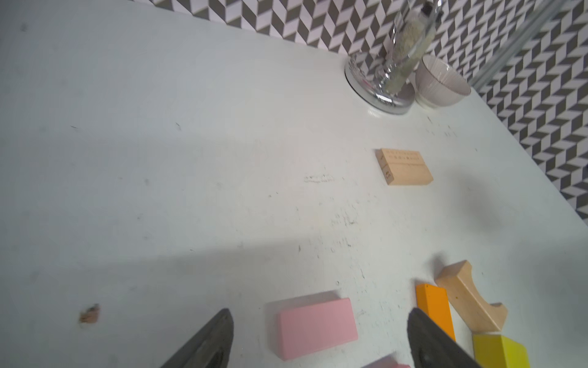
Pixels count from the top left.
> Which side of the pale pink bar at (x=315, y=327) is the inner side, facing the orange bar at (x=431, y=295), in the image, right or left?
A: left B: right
B: right
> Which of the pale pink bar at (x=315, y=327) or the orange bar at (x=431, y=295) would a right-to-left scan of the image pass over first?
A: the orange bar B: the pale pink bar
A: the orange bar
